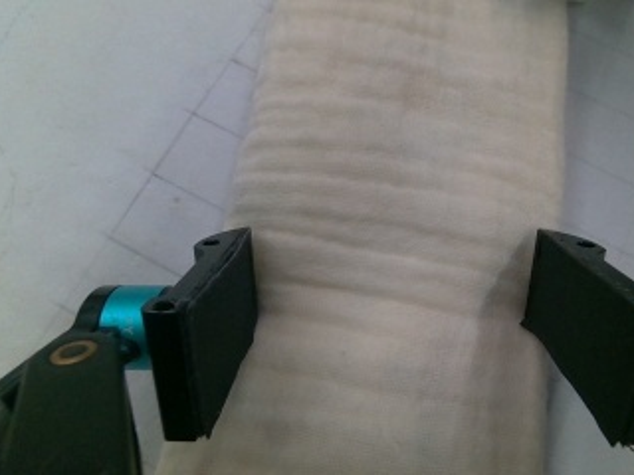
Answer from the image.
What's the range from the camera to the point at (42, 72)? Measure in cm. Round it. Estimated at 12 centimeters.
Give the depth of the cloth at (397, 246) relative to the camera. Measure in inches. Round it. Close to 4 inches.
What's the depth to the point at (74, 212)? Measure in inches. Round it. The depth is 4 inches.
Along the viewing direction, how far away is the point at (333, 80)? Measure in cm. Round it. It's roughly 10 centimeters from the lens.
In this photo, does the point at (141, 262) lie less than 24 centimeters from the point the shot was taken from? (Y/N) Y
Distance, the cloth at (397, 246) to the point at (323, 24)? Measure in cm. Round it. Approximately 6 centimeters.
